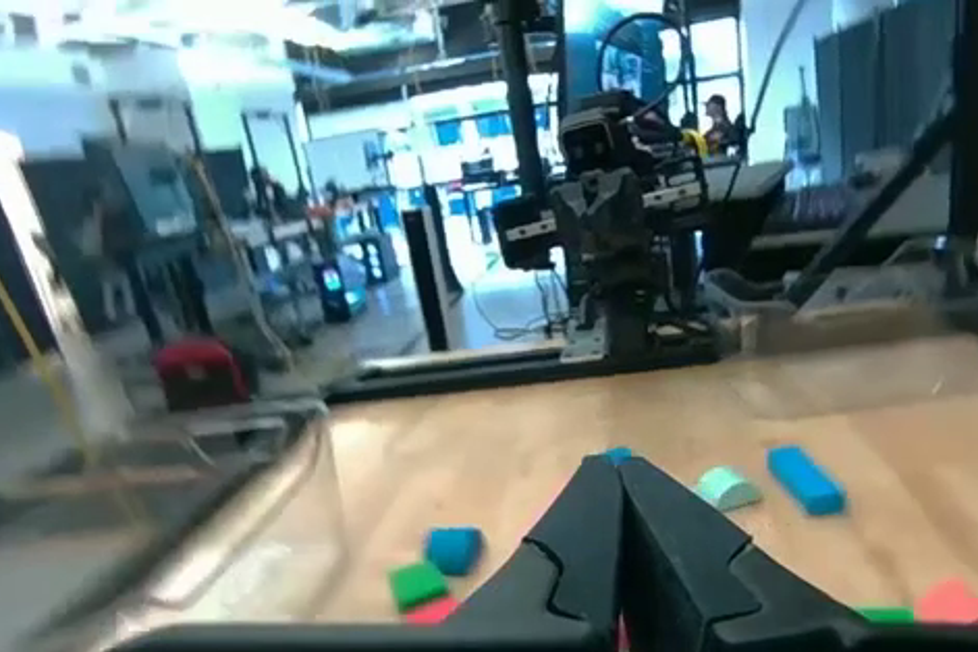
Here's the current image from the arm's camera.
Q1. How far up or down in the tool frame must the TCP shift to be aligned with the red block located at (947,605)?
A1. The up/down move of the end effector in its own frame that lines it up with the red block located at (947,605) is 5.8 inches down.

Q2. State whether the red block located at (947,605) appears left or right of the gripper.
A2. Confirmed: right.

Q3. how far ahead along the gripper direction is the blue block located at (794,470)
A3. Roughly 12.6 inches ahead of the tips.

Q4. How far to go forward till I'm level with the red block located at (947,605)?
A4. 6.2 inches or so.

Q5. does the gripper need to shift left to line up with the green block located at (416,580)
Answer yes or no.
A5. Yes.

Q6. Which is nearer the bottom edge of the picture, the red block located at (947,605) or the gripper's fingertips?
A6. The red block located at (947,605) is closer to the bottom edge than the gripper's fingertips.

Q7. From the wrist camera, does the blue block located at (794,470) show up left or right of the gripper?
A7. Right, that's it.

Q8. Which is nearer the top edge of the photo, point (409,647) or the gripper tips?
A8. The gripper tips are nearer the top of the photo than point (409,647).

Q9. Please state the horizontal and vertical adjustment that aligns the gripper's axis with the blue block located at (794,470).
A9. Go 6.1 inches to the right and 6.4 inches down.

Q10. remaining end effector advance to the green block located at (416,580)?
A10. That'd be 9.3 inches.

